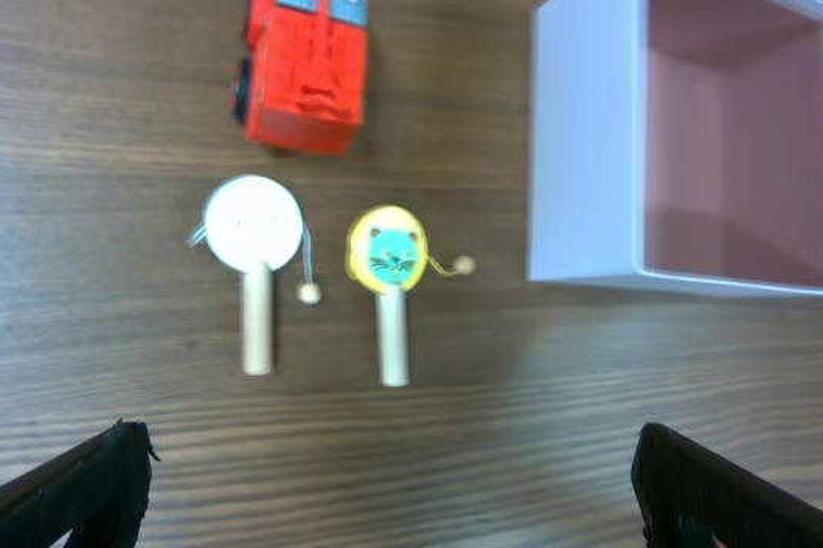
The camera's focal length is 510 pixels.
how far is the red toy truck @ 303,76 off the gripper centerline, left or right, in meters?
0.040 m left, approximately.
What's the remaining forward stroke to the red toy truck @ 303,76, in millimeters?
Around 167 mm to go.
